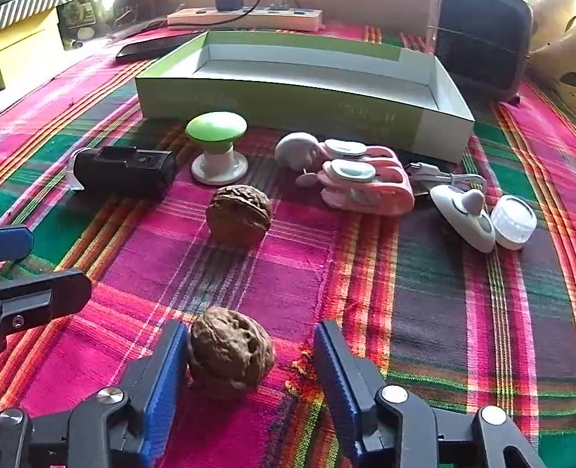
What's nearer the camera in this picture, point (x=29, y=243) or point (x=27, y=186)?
Point (x=29, y=243).

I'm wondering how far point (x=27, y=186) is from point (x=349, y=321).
22.2 centimeters.

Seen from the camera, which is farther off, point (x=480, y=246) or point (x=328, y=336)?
Point (x=480, y=246).

